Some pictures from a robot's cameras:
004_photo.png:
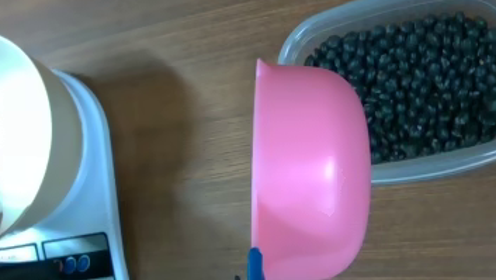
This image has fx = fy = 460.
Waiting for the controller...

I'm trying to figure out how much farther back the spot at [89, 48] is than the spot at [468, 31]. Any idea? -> 149 millimeters
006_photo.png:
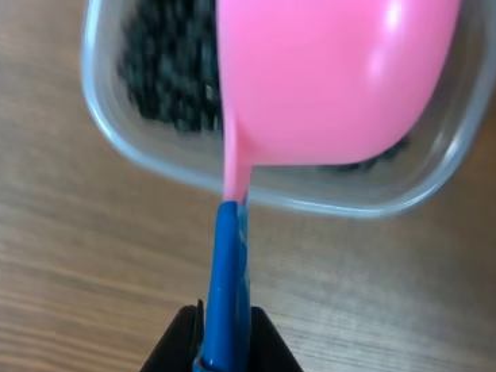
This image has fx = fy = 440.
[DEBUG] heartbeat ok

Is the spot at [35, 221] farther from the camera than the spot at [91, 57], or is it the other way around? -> The spot at [35, 221]
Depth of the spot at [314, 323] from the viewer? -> 295 millimeters
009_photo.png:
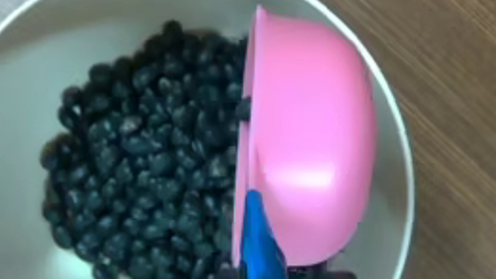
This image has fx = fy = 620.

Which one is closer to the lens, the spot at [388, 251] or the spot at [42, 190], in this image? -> The spot at [388, 251]
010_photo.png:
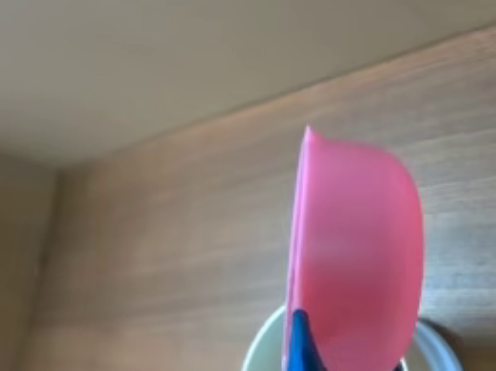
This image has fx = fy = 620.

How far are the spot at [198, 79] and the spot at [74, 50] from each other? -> 134 millimeters
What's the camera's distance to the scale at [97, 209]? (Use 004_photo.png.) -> 397 millimeters
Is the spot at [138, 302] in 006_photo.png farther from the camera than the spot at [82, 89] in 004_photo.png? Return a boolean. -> False
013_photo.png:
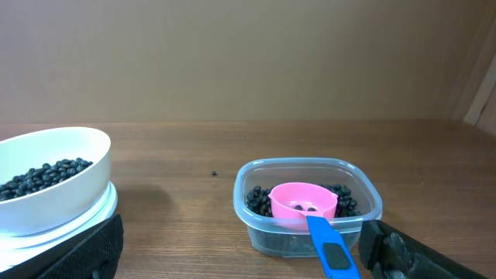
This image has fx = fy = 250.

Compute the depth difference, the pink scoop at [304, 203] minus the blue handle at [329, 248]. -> 117 millimeters
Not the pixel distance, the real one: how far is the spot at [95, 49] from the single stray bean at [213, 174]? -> 397 millimeters
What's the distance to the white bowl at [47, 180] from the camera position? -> 326 millimeters
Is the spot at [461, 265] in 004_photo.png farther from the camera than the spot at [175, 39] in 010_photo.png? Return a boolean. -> False
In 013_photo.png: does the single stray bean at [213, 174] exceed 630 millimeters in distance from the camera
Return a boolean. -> False
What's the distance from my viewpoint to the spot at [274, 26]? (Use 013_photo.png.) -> 532 millimeters
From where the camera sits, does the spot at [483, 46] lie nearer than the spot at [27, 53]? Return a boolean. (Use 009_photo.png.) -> False
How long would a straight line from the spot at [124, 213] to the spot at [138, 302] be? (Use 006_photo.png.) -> 61 millimeters
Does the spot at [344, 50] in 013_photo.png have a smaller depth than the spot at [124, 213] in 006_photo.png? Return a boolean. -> False
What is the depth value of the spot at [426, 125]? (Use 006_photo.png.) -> 200 millimeters
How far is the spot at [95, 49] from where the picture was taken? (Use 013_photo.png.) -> 552 millimeters
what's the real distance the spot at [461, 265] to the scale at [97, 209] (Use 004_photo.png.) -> 296 millimeters
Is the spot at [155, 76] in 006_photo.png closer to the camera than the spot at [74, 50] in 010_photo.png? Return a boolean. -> True
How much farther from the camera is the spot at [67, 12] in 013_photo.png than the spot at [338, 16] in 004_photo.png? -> 216 millimeters
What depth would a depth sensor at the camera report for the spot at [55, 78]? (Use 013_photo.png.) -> 582 millimeters
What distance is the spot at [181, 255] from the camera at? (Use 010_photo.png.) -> 794 millimeters
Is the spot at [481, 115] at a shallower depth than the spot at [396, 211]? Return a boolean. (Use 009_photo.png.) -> False
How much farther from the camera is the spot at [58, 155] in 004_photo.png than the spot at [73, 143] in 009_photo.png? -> 62 millimeters
